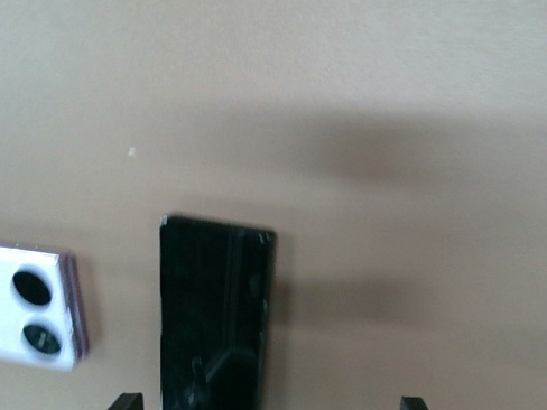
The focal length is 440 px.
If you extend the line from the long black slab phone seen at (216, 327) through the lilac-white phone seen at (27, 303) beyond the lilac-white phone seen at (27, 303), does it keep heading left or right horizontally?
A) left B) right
A) left

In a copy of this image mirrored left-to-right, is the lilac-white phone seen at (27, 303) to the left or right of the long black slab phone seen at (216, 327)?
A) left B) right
B) right

